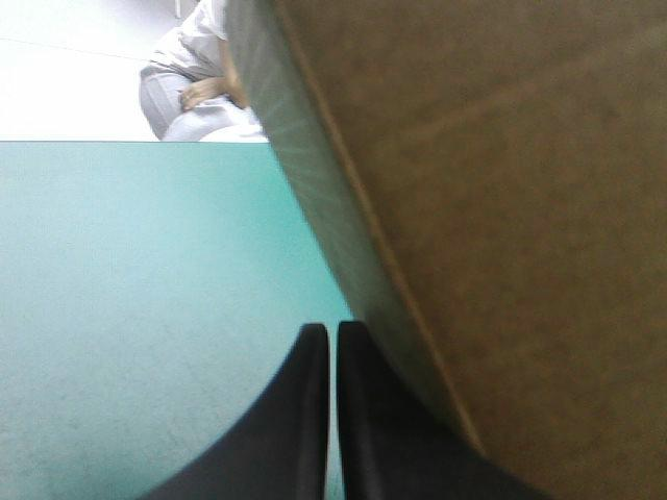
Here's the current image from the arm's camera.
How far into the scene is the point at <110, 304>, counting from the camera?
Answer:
Approximately 528 millimetres.
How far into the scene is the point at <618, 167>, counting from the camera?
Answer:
Approximately 69 millimetres.
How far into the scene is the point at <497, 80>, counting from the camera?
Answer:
Approximately 64 millimetres.
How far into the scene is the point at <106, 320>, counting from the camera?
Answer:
Approximately 511 millimetres.
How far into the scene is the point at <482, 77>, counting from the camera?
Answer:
Approximately 64 millimetres.
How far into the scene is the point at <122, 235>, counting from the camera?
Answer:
Approximately 616 millimetres.
